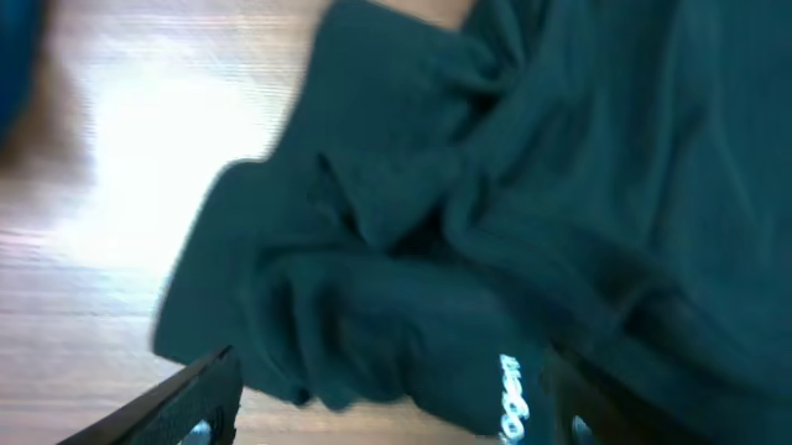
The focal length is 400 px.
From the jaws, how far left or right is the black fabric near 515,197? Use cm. Right 5.7 cm.
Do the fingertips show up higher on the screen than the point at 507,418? Yes.
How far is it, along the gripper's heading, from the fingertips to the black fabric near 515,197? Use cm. About 10.7 cm.
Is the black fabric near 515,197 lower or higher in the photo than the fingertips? Higher.
